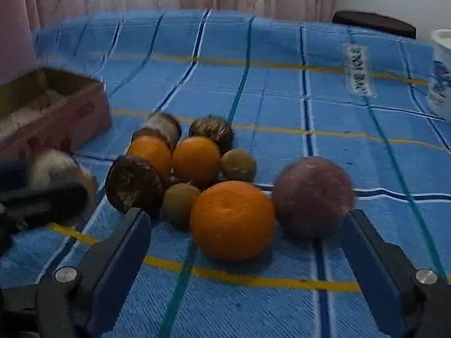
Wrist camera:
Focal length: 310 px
Question: Width of the dull purple round fruit please.
Answer: Somewhere near 46 millimeters.

Question: What is the distance between the camera and the dull purple round fruit?
Answer: I'd estimate 161 millimeters.

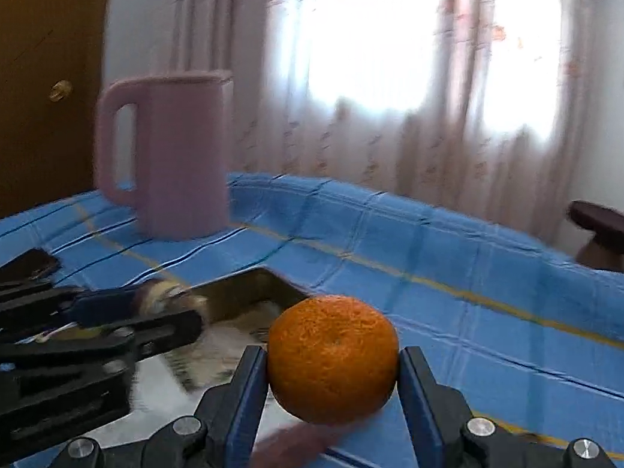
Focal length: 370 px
Question: Width of the fruit at column 334, row 349 please.
Answer: Somewhere near 41 millimeters.

Question: What is the distance between the camera and the fruit at column 334, row 349?
Answer: I'd estimate 108 millimeters.

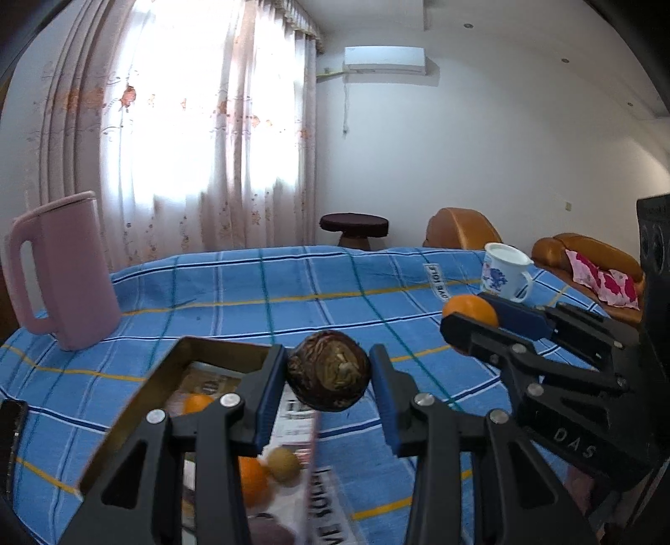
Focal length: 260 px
Question: Width of the dark purple fruit at column 329, row 371 please.
Answer: Somewhere near 36 millimeters.

Question: What is the distance between the camera and the dark purple fruit at column 329, row 371?
Answer: I'd estimate 102 millimeters.

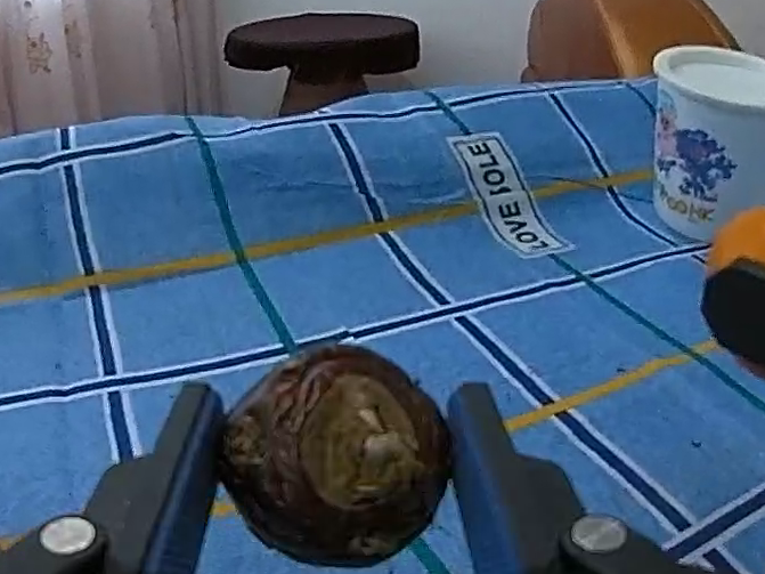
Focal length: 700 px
Question: What is the distance between the camera and the dark purple fruit?
Answer: I'd estimate 102 millimeters.

